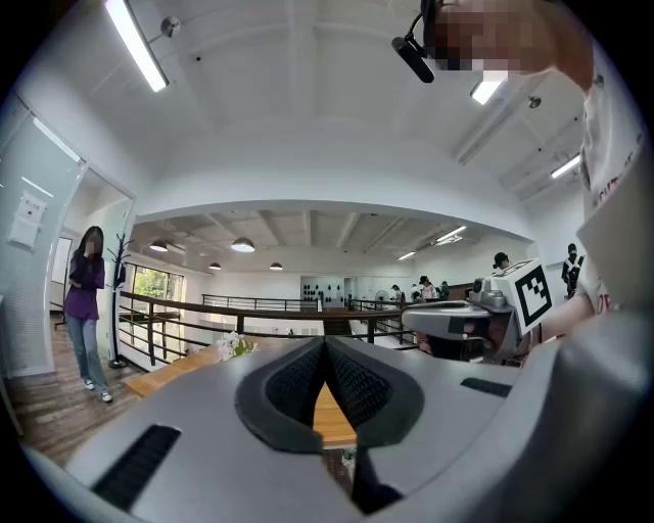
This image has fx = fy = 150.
Tell me the distance between the camera and the flower located at column 235, row 345. Answer in meters.
0.59 metres
Hey, which is nearer the camera, the point at column 267, row 229 or the point at column 454, row 202?
the point at column 454, row 202
Pick the farther one: the point at column 206, row 235 or the point at column 447, row 171.
the point at column 206, row 235
Say the depth of the point at column 394, row 194. Answer in meters.
1.78 metres
